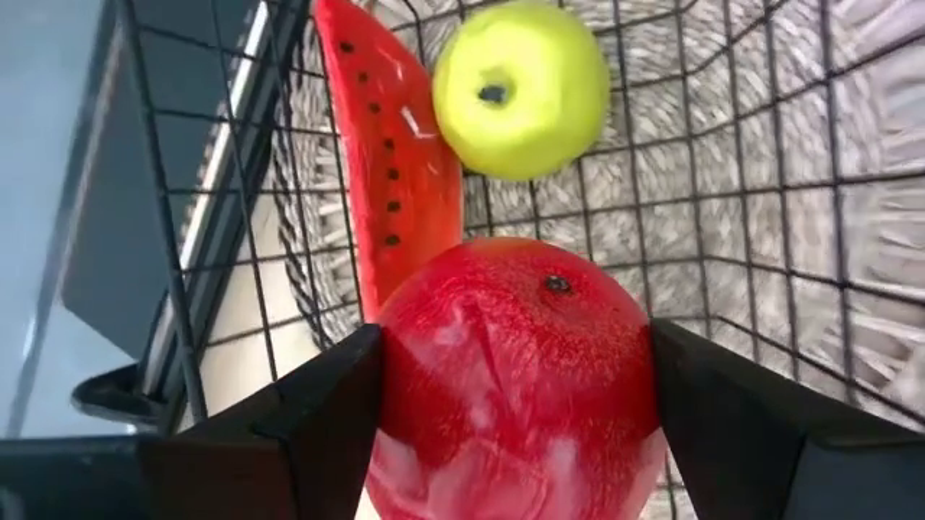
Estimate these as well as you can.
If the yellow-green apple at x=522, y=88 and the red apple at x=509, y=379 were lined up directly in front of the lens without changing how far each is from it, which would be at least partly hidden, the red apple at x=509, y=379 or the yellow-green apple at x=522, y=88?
the yellow-green apple
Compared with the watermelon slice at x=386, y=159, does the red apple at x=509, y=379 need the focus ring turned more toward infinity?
no
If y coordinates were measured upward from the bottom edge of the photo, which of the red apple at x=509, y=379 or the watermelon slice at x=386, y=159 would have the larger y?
the watermelon slice
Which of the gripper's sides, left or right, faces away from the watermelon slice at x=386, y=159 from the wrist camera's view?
right
